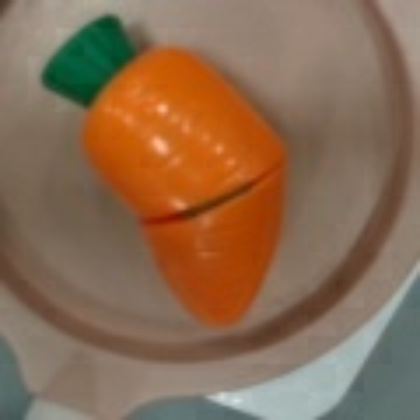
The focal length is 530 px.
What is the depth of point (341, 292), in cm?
14.5
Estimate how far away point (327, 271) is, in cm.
14.7
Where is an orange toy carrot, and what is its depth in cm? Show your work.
Position in the image: (187, 180)
Endpoints: (122, 196), (252, 115)
Size in the image = sqrt((252 - 122)**2 + (196 - 115)**2) = 153 px
Actual size ~ 3.3 cm
Depth = focal length * actual size / size in the image = 530 * 3.3 / 153 = 11.4 cm
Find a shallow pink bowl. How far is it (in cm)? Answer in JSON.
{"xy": [369, 264], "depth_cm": 14.2}
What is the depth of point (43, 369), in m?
0.15
